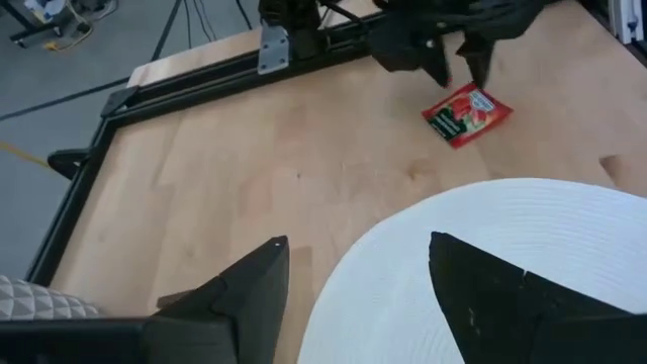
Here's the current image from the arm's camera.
sideways alignment to the red sachet: Right 14.4 centimetres.
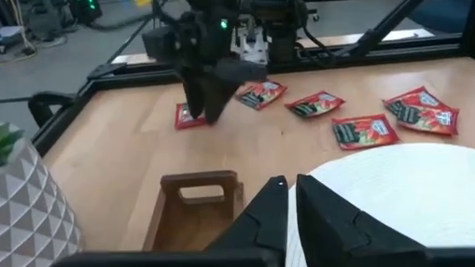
sideways alignment to the tray at (200, 203): Left 7.1 centimetres.
